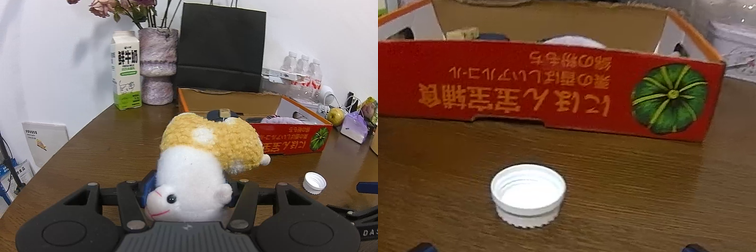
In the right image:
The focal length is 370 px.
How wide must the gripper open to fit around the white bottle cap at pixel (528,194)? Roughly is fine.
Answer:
4cm
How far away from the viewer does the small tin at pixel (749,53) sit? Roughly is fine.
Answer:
42cm
